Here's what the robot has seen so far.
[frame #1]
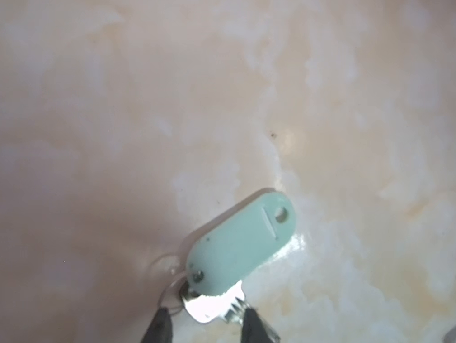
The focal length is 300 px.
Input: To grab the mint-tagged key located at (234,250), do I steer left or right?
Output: I'd say right.
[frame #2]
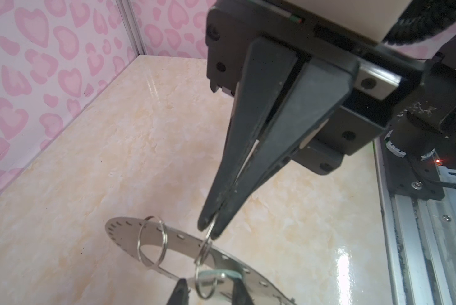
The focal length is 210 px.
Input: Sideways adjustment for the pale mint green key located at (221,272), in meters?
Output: Close to 0.005 metres right.
